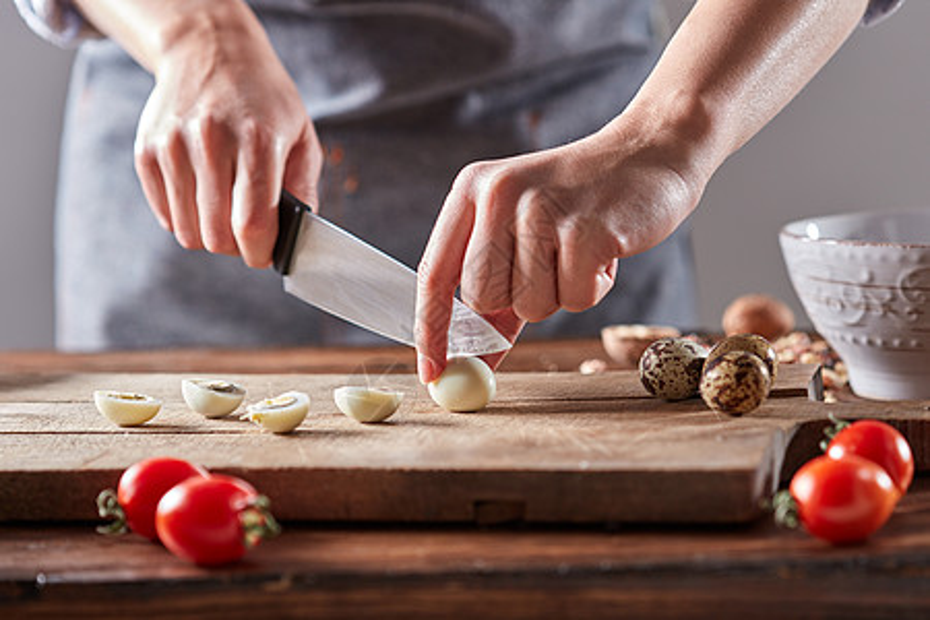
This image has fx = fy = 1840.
teleop here, will the cherry tomato @ 213,519 fit between the pads at 2 centimetres open? Reply YES or NO. NO
How much is the width of the speckled quail egg @ 672,368? Report lengths in centimetres. 3.0 centimetres
Checking: how far is the cherry tomato @ 213,519 from my camera right now? Report lengths in centimetres. 68.7 centimetres
